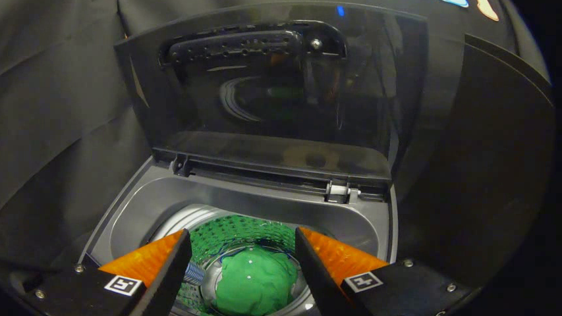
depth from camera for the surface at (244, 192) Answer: 27.0 centimeters
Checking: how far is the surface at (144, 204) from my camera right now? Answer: 26.8 centimeters
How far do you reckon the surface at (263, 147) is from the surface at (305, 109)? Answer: 7.7 centimeters
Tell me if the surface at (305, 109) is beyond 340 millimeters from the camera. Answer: No
